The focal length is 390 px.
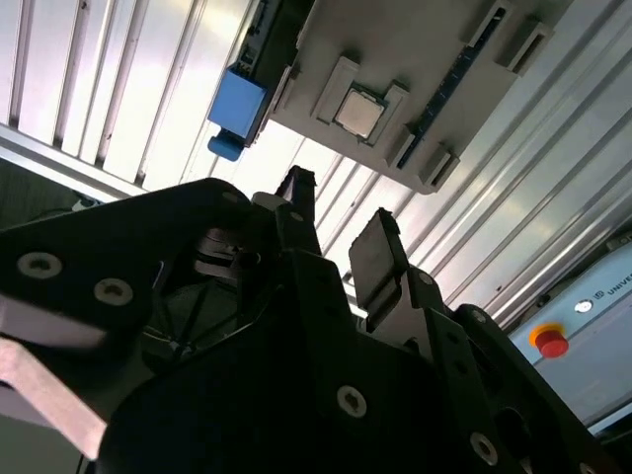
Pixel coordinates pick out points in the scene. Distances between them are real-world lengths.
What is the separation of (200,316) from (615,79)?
140.7 cm

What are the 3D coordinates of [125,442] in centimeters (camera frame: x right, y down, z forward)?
(-2.5, 2.8, 5.2)

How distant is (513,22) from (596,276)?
0.255 m

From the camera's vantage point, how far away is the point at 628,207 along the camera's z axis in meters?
0.382

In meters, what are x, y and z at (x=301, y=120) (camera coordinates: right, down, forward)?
(-0.011, -0.099, 0.341)

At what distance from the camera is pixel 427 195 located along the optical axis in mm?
385

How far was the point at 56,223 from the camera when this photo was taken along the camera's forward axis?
0.075 metres

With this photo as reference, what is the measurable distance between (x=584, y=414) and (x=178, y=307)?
4.228ft

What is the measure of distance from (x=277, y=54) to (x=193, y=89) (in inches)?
7.46

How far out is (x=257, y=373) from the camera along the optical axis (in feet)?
0.228

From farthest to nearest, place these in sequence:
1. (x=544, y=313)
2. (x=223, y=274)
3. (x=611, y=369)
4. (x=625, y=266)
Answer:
1. (x=611, y=369)
2. (x=544, y=313)
3. (x=625, y=266)
4. (x=223, y=274)

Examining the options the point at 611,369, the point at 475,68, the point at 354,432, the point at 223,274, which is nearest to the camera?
the point at 354,432

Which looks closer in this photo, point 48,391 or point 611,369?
point 48,391

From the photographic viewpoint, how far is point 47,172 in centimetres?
38.3

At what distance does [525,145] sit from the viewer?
1.163 feet

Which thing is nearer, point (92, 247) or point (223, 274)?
point (92, 247)

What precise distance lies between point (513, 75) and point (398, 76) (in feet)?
0.306

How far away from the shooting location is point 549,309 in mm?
408

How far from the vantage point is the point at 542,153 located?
358mm

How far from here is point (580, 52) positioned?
1.024 ft

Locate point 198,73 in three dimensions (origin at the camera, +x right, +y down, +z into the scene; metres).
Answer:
(-0.098, -0.138, 0.333)

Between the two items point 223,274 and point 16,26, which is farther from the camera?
point 16,26

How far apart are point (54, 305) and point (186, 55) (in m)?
0.317
